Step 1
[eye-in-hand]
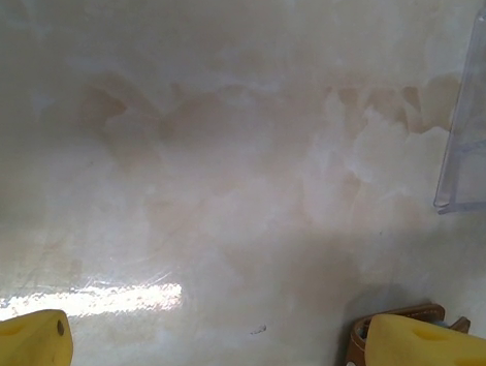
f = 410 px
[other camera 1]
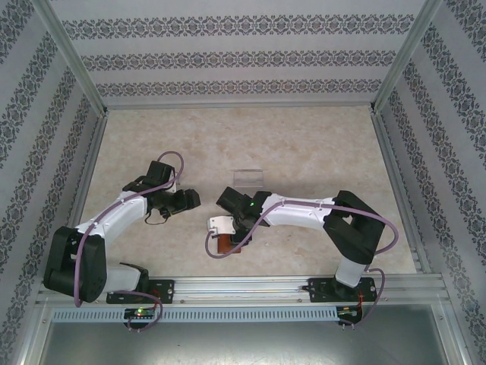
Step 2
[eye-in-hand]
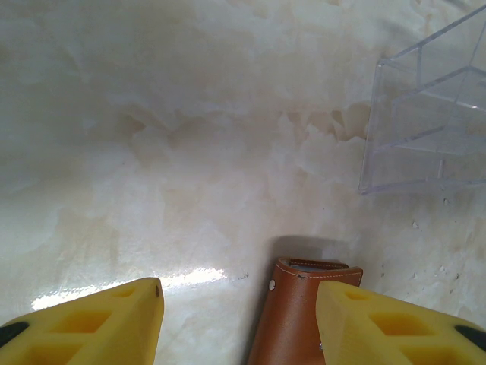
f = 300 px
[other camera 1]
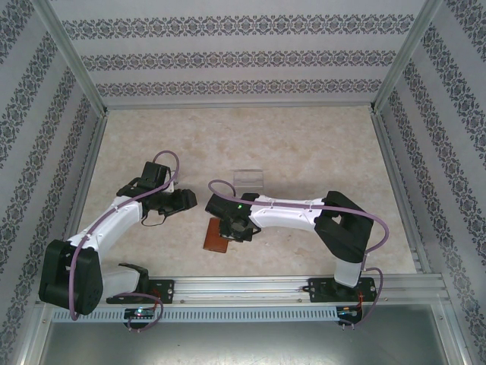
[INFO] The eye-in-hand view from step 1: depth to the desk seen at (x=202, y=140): 14.0 cm
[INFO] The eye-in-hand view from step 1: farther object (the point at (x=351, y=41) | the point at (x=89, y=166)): the point at (x=351, y=41)
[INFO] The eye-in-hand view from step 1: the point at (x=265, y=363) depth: 17.6 cm
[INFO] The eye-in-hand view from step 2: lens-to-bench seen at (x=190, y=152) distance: 15.5 cm
